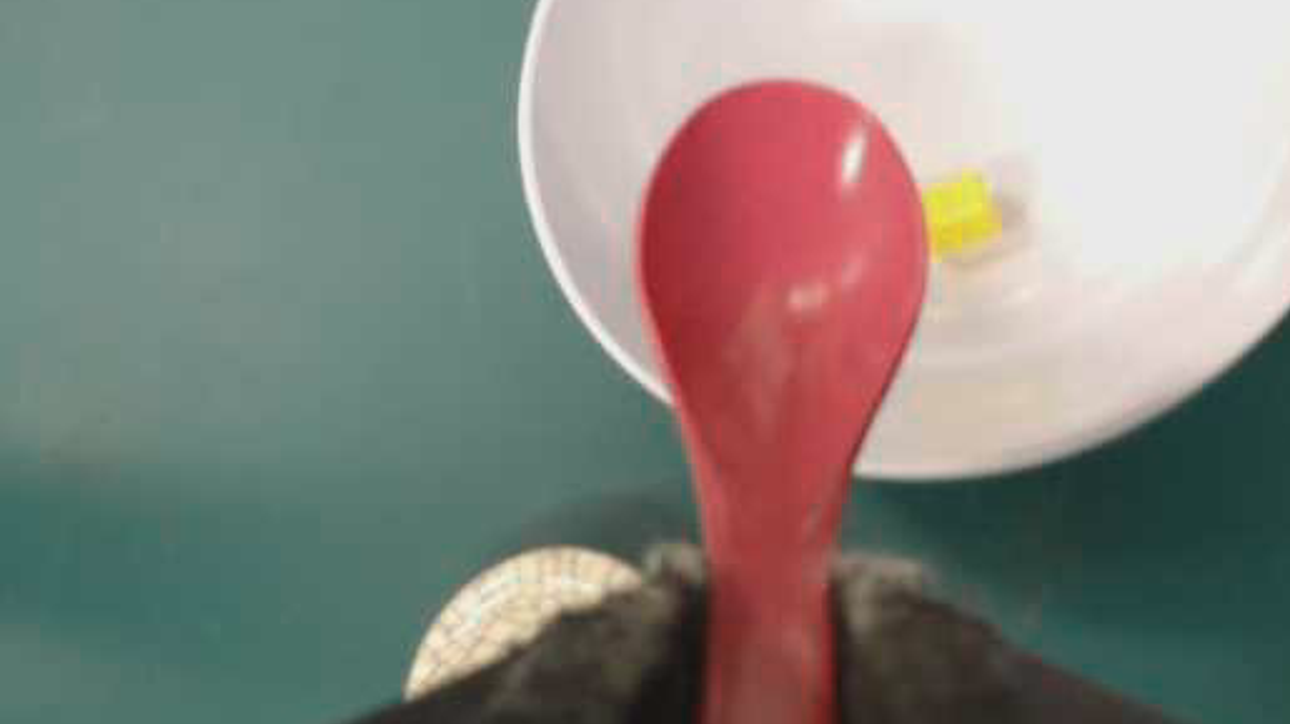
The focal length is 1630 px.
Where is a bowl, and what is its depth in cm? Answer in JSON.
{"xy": [1181, 129], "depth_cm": 32.0}
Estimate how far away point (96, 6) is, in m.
0.410
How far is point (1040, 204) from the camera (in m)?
0.329
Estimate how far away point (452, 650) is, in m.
0.314
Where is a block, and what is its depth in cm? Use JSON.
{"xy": [960, 214], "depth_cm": 31.6}
